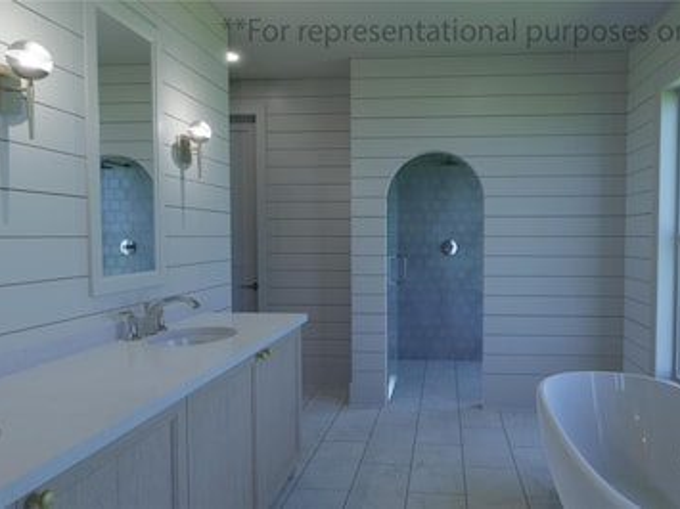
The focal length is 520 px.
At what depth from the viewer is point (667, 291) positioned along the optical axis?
2.79 meters

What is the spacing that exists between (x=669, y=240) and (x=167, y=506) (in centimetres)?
281

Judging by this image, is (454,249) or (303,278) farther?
(454,249)

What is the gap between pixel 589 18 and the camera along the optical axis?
9.65 ft

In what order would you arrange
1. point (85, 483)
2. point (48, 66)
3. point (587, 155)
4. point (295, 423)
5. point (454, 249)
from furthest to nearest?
point (454, 249) → point (587, 155) → point (295, 423) → point (48, 66) → point (85, 483)

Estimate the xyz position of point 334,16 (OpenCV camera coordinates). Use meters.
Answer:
(-0.02, -1.42, 3.10)

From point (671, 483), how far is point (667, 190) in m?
1.62

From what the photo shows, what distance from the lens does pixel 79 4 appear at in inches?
79.0

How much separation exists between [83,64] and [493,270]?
2.73 metres

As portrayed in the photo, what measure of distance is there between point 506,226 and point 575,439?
5.45 feet

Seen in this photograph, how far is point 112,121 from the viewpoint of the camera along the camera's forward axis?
7.10 ft

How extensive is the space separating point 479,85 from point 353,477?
2687 millimetres

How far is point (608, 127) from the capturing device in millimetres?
3378

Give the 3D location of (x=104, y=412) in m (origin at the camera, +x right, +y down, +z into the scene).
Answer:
(-0.54, 0.37, 1.30)

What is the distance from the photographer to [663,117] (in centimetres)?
276

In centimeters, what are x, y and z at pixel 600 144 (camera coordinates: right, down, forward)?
(183, -77, 339)

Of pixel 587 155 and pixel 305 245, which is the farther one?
pixel 305 245

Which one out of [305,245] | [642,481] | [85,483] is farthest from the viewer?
[305,245]

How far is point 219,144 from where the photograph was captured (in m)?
3.09

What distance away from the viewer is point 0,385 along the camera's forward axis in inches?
61.7

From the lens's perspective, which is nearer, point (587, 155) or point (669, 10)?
point (669, 10)

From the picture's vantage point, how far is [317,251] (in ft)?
14.1

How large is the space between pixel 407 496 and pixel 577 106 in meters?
2.75
